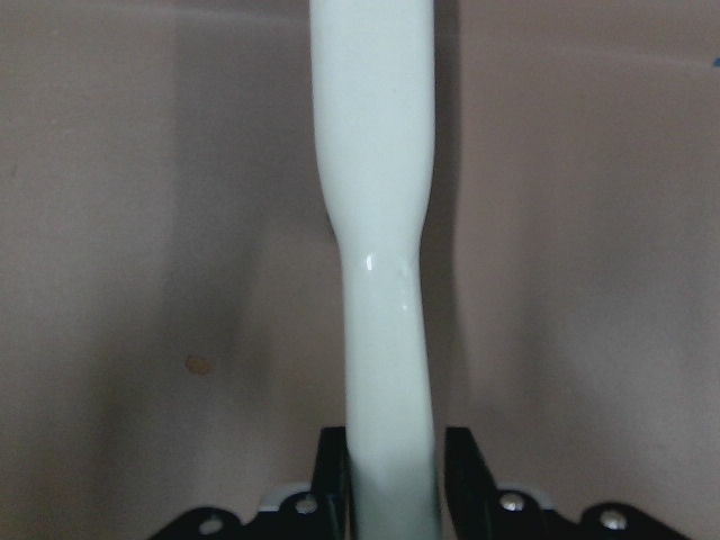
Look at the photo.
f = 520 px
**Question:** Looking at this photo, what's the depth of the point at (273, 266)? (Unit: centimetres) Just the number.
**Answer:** 21.2

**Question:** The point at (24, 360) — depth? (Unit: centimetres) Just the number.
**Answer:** 20.6

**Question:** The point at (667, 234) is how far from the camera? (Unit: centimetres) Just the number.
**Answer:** 22.1

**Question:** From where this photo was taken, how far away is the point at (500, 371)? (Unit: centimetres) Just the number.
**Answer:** 21.5

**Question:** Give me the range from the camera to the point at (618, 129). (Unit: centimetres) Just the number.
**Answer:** 22.1

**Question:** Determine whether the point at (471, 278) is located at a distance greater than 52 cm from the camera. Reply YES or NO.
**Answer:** NO

